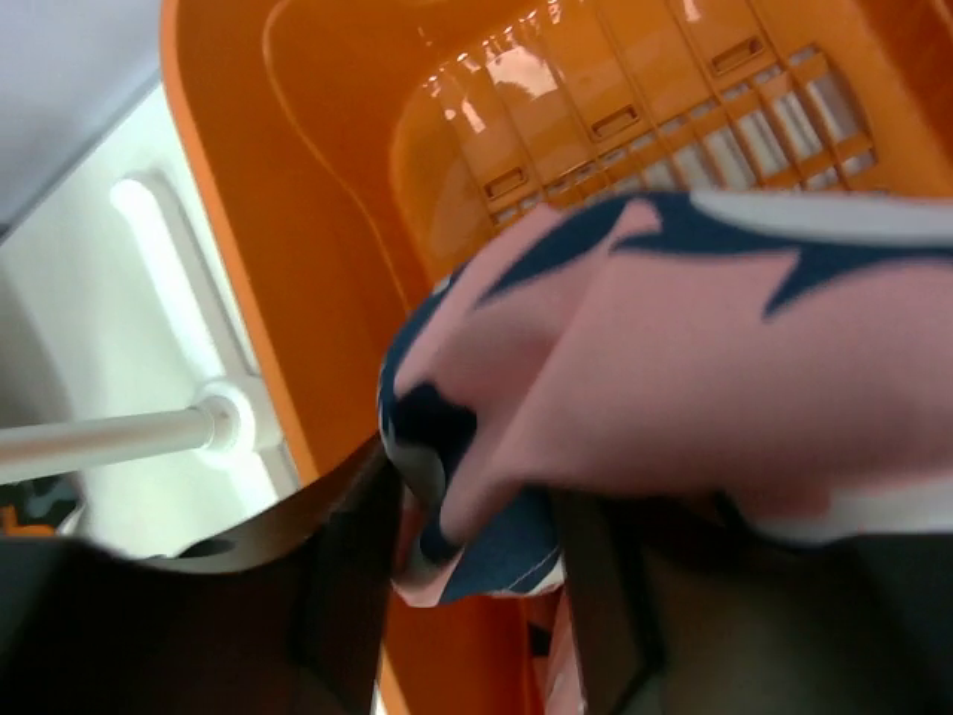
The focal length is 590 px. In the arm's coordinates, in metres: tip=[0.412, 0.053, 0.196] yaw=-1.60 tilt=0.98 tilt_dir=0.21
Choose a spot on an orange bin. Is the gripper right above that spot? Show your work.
Orange bin: pixel (365, 137)
Spot straight below the gripper: (475, 439)
Gap right in the image ≈ -0.103 m
Gap up in the image ≈ 0.148 m
Image right, in the arm's axes = (cos(yaw), sin(yaw)) = (cos(-1.60), sin(-1.60)) = (-0.029, -1.000)
Image up, in the arm's axes = (-sin(yaw), cos(yaw)) = (1.000, -0.029)
Move = gap right × image right + gap up × image up = -0.103 × (-0.029, -1.000) + 0.148 × (1.000, -0.029) = (0.151, 0.099) m
Target = tip + move = (0.412, 0.053) + (0.151, 0.099) = (0.563, 0.152) m
Distance to move = √(0.151² + 0.099²) = 0.181 m
Lined up (within 0.02 m)? 0.181 ≥ 0.02, so no
